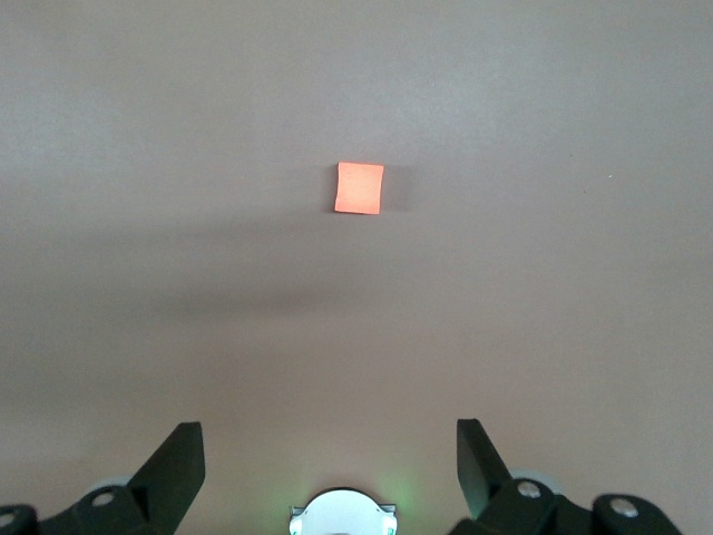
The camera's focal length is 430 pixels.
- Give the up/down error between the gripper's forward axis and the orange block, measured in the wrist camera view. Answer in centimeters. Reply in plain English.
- A correction of 13.0 cm up.
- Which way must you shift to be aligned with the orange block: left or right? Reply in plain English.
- Easy: right.
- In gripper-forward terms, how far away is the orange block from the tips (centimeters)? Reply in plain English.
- It's 41.3 cm.
